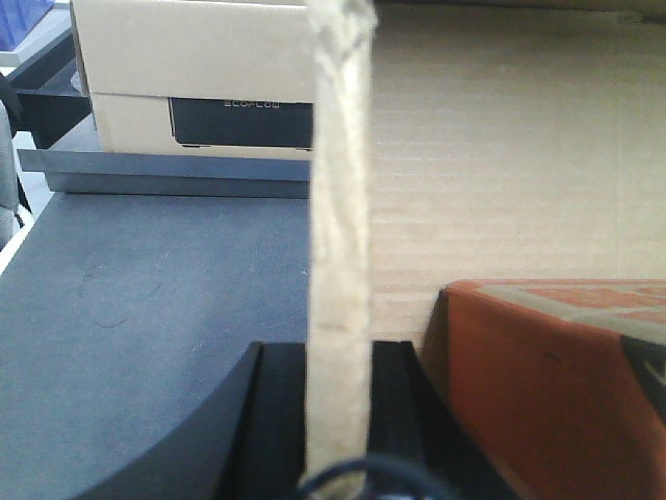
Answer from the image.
Operator: what is distance of the surface at <316, 236> to the camera
Give it in centimeters.
Robot: Approx. 7.7 cm
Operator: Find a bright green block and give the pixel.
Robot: Not in this picture
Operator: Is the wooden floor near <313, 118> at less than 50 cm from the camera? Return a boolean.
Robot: Not in this picture
